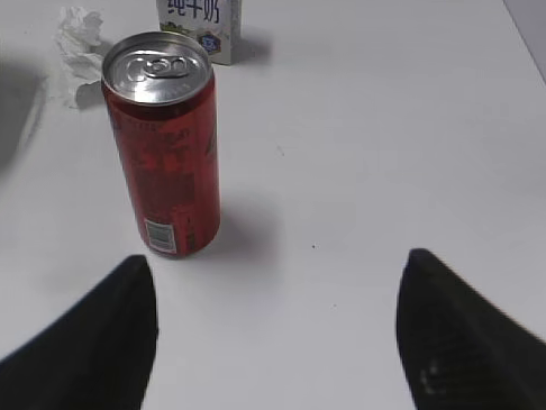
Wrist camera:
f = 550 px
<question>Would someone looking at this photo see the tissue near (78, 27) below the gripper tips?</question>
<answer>No.</answer>
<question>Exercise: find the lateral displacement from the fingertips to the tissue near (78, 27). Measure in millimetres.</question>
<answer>Close to 157 mm to the left.</answer>
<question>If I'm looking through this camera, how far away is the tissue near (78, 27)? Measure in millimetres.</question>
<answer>It's roughly 449 mm from the lens.</answer>
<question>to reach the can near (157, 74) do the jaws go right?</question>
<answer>no</answer>
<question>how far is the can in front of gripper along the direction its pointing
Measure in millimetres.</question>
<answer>That'd be 156 mm.</answer>
